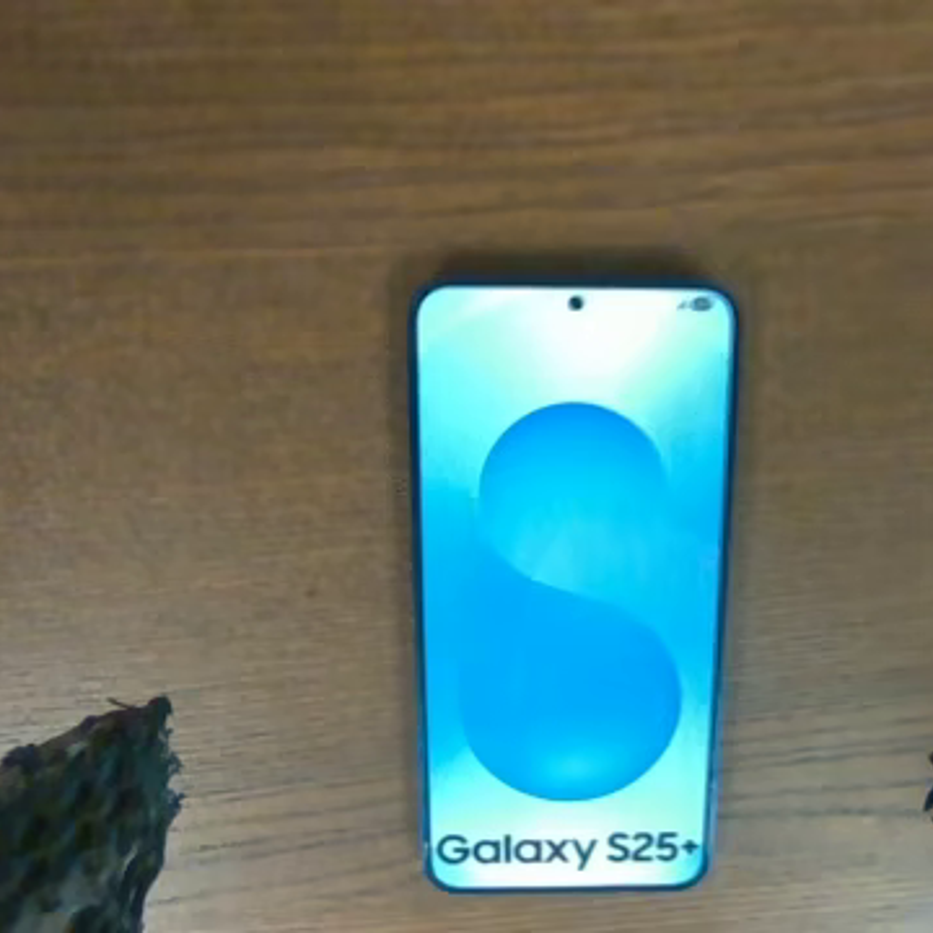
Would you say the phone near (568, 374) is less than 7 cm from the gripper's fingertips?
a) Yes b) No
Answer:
b)
